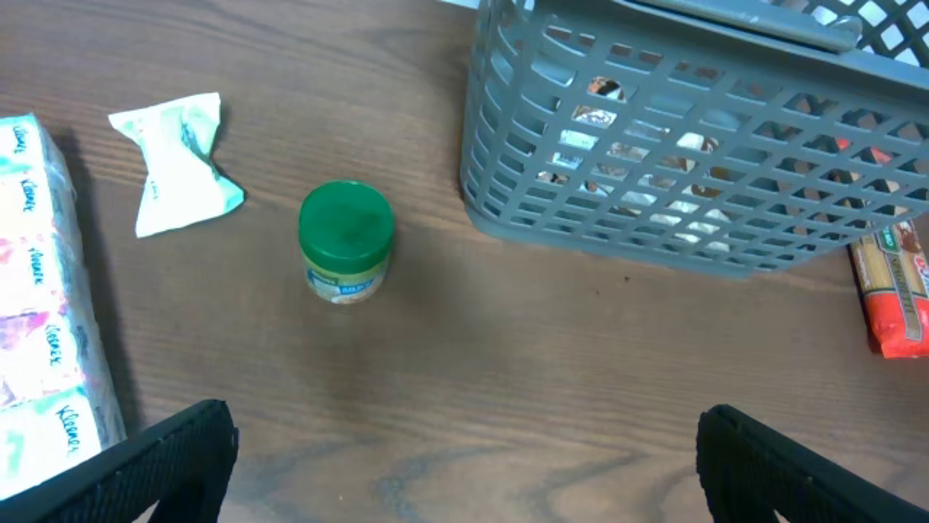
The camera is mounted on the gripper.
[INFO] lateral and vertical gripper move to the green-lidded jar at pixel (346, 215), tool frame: Left by 0.085 metres, down by 0.044 metres
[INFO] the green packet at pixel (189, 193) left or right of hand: Left
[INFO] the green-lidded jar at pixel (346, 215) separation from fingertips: 0.259 metres
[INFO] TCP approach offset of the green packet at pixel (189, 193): 0.279 metres
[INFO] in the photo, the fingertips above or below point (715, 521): Above
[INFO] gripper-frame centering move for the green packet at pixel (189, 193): Left by 0.216 metres, down by 0.040 metres
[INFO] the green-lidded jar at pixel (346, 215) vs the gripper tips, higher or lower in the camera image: Higher
